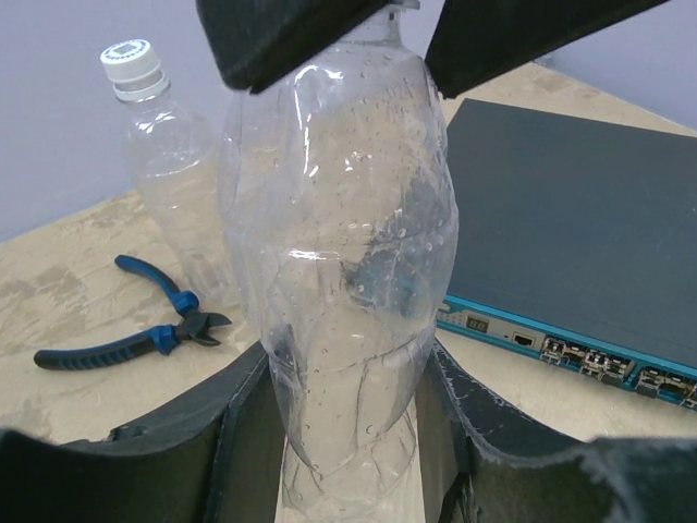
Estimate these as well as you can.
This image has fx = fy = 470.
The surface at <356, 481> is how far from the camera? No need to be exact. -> approximately 12 cm
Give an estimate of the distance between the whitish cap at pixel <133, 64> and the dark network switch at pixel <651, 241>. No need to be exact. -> approximately 39 cm
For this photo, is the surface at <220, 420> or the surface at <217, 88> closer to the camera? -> the surface at <220, 420>
